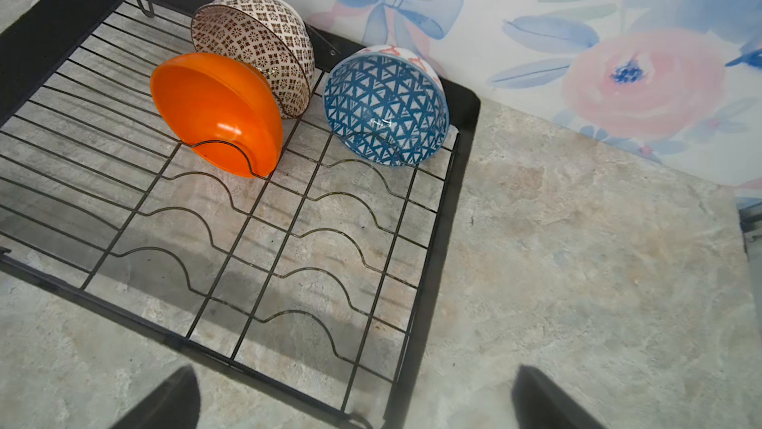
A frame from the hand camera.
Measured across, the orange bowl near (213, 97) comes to 113 millimetres.
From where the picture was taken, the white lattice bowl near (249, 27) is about 257 millimetres away.
